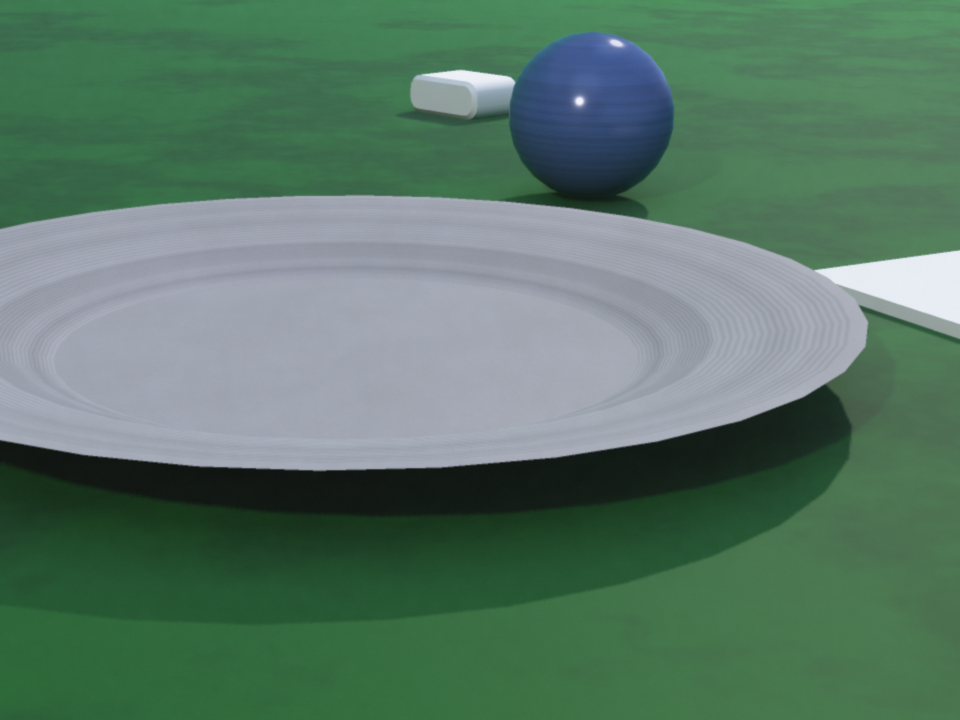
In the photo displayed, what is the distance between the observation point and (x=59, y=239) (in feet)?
1.383

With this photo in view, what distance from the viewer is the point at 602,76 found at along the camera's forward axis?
51.8 centimetres

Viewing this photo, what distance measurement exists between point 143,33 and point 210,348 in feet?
2.143

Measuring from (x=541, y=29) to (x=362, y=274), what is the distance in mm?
632

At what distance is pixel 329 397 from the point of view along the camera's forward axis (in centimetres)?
33.6

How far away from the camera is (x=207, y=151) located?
0.619m

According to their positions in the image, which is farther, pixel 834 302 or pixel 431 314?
pixel 431 314

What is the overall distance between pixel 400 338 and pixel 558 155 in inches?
6.40

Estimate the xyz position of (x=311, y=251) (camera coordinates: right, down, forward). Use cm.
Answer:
(-4.2, -2.7, 43.6)

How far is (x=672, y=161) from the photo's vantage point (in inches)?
24.16

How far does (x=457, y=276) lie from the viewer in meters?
0.427

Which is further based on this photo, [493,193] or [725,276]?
[493,193]

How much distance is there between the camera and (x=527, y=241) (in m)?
0.437

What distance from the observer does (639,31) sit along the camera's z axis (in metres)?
1.031

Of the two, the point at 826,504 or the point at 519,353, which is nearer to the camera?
the point at 826,504

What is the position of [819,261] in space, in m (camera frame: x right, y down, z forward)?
(0.091, -0.026, 0.470)

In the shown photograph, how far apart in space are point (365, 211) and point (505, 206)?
37 mm
